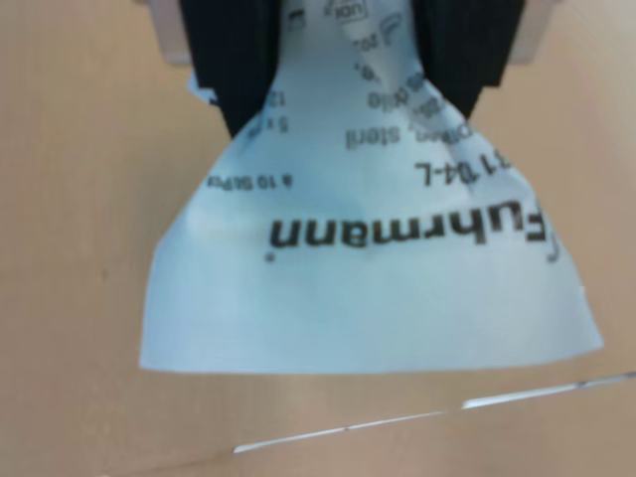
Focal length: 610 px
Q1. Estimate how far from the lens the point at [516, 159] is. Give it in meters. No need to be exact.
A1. 0.26 m.

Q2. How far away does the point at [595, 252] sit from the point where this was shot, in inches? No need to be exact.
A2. Roughly 10 in.

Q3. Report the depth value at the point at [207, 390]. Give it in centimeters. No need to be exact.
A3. Roughly 21 cm from the viewpoint.

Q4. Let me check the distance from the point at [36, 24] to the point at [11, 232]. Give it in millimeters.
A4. Straight line: 100 mm.

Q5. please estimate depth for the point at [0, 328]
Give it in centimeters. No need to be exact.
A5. Approximately 21 cm.

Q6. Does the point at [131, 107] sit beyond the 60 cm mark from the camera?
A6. no

